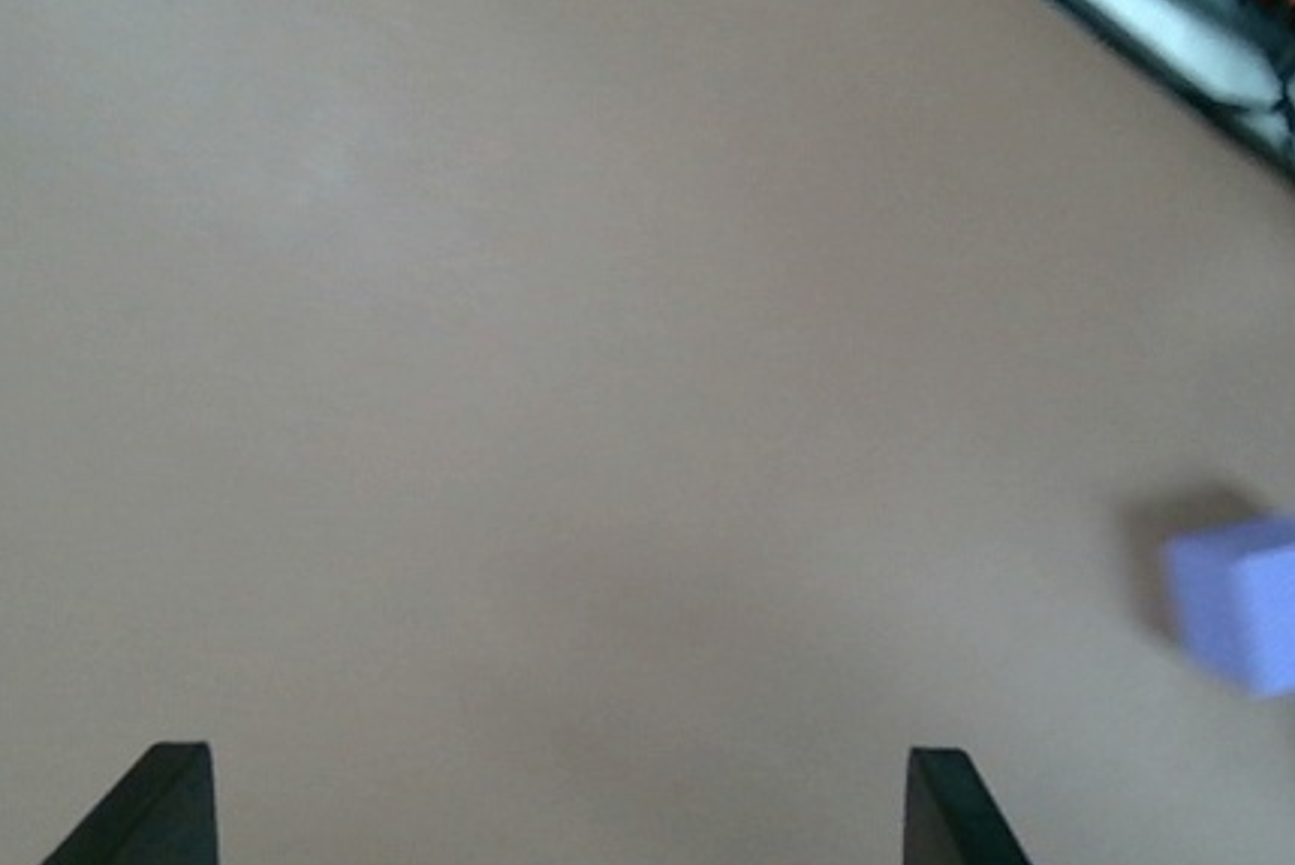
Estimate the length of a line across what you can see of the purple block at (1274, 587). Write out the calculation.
True span ≈ 8.1 cm
Opposite edges: (1261, 517), (1294, 688)
Apparent span = √((1294 − 1261)² + (688 − 517)²) = 174 px
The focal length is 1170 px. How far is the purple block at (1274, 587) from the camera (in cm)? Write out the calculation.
Distance from the camera = focal length × true span / apparent span = 1170 × 8.1 / 174 = 54.5 cm
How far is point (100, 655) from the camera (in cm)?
52.2
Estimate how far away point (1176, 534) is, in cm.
55.7
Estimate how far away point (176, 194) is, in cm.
52.6
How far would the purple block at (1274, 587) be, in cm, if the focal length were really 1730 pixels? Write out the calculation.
Distance from the camera = focal length × true span / apparent span = 1730 × 8.1 / 174 = 80.5 cm
